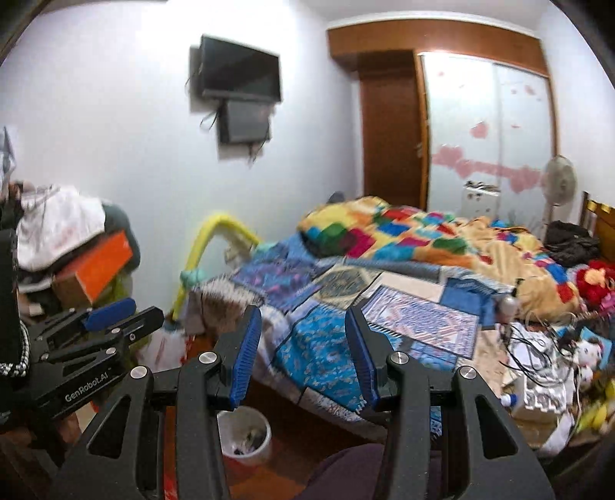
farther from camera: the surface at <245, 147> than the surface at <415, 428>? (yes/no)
yes
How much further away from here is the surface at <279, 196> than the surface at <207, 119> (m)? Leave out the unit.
0.71
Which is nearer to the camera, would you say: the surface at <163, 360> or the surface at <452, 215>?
surface at <163, 360>
